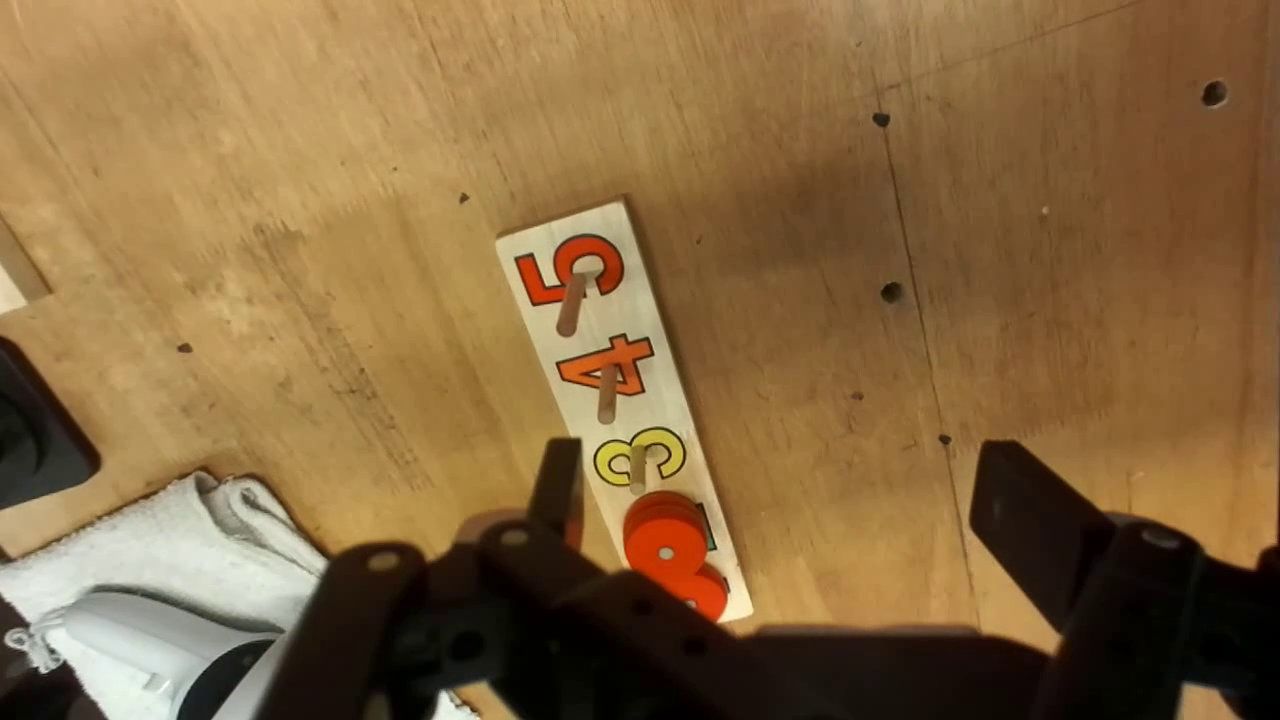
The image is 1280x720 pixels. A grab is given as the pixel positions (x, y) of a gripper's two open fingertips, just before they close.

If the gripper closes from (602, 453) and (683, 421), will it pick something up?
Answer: No

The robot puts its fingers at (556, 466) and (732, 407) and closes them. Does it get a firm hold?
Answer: Yes

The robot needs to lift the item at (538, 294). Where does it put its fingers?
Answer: [[571, 461], [720, 422]]

